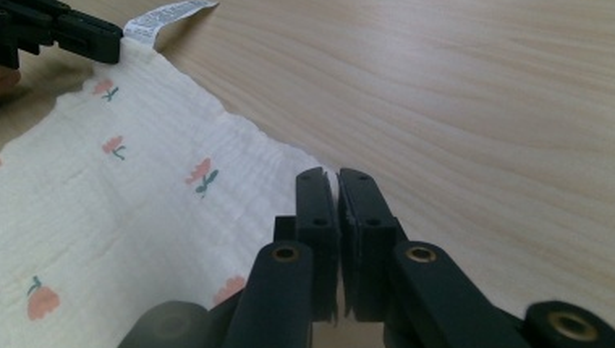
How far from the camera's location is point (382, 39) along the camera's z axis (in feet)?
0.719

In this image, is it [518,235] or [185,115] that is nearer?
[518,235]

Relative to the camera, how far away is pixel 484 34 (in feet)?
0.653

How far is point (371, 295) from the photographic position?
0.246 ft

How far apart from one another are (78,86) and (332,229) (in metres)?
0.298

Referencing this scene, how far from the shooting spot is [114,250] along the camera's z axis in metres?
0.174

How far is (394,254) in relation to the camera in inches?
2.69

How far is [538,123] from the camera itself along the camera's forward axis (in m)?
0.157

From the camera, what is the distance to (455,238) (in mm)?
136

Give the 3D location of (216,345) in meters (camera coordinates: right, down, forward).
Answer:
(-0.014, 0.026, 0.053)

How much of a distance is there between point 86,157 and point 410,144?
0.200 meters

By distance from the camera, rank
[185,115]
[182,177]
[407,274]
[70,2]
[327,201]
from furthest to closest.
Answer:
[70,2]
[185,115]
[182,177]
[327,201]
[407,274]

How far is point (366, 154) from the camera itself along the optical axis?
0.170 meters

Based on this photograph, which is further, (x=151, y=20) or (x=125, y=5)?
(x=125, y=5)

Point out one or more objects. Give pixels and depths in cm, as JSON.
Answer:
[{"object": "label", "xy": [164, 13], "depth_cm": 28.9}]

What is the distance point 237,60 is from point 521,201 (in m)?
0.193

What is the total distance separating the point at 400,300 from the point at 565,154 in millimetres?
124

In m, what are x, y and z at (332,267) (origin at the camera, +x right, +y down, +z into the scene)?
(0.005, 0.020, 0.076)
